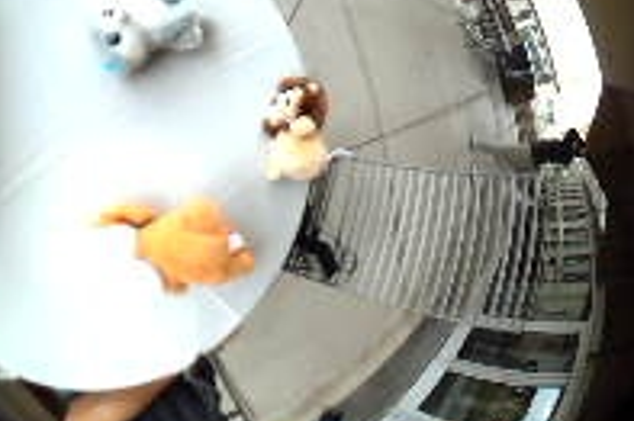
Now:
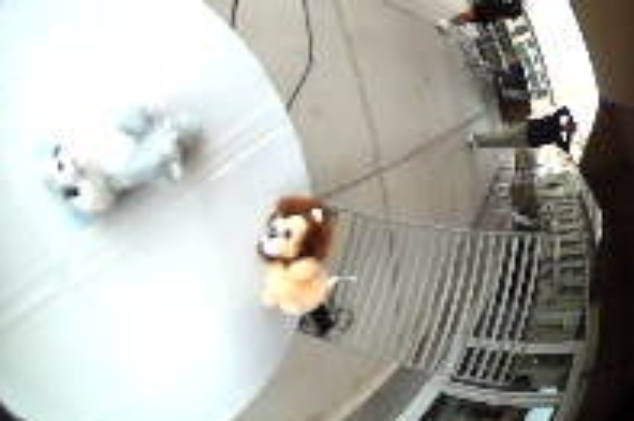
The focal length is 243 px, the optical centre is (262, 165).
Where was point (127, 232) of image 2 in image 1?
[154, 92]
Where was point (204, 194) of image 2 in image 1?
[218, 74]
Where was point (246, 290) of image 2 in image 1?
[251, 168]
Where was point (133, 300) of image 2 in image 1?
[151, 154]
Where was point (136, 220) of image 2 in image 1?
[163, 85]
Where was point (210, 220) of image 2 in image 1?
[222, 91]
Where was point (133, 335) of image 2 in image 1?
[146, 192]
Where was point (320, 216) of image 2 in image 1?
[315, 88]
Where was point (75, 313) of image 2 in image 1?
[95, 164]
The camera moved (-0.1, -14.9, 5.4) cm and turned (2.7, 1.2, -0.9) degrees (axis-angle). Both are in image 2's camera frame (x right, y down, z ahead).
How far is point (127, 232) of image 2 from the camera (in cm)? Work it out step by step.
In image 1: (154, 92)
Lens distortion: too large to triangulate
Depth by eye ≈ 22.3 cm
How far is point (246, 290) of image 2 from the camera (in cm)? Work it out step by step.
In image 1: (251, 168)
Lens distortion: too large to triangulate
Depth by eye ≈ 28.5 cm
